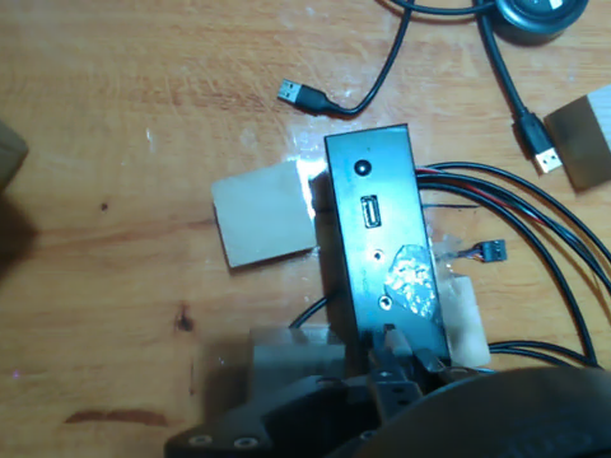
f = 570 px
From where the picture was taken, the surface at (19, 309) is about 35 centimeters away.
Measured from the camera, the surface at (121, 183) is 36 centimeters away.
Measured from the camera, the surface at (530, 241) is 36 centimeters away.
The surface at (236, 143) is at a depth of 36 centimeters.
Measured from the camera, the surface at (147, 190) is 36 centimeters away.
